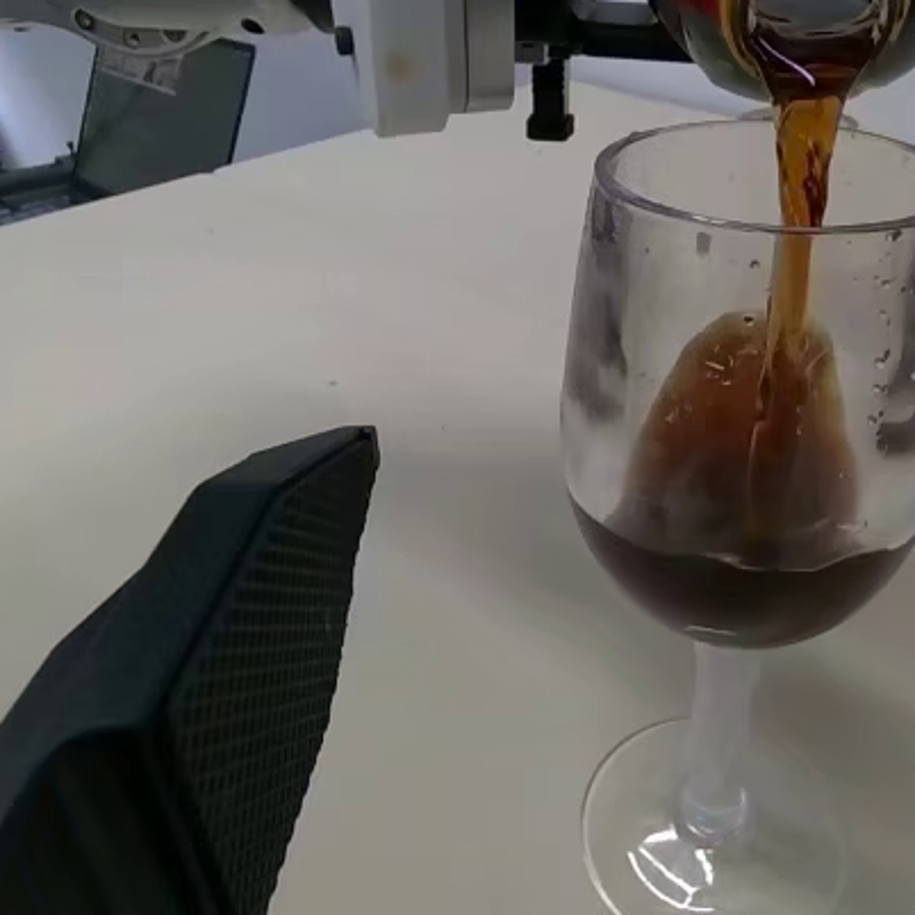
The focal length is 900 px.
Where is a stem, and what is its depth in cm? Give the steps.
Pixel: (715, 802)
Opposite edges: (686, 742), (745, 747)
Apparent span = √((745 − 686)² + (747 − 742)²) = 59 px
Real span ≈ 1.6 cm
Distance = focal length × real span / apparent span = 900 × 1.6 / 59 = 24.4 cm
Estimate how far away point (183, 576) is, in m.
0.066
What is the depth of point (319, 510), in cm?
8.4
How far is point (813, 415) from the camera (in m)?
0.156
